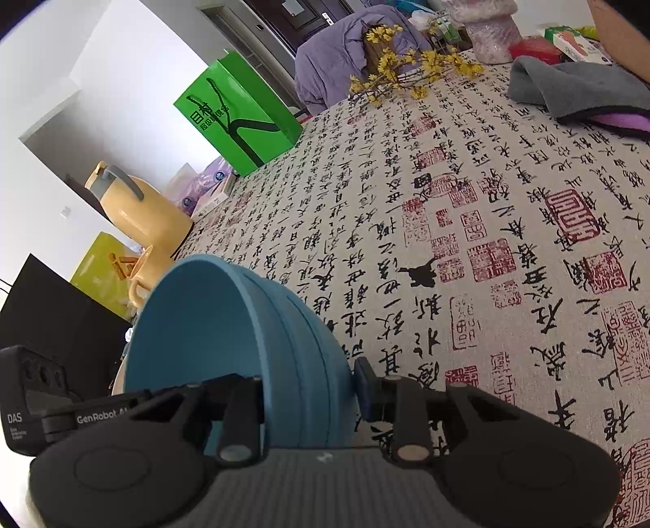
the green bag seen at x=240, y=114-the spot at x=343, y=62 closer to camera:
The green bag seen at x=240, y=114
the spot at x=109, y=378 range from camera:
21 inches
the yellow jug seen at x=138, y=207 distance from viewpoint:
24 inches
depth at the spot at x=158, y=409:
3 inches
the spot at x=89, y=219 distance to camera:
87 inches
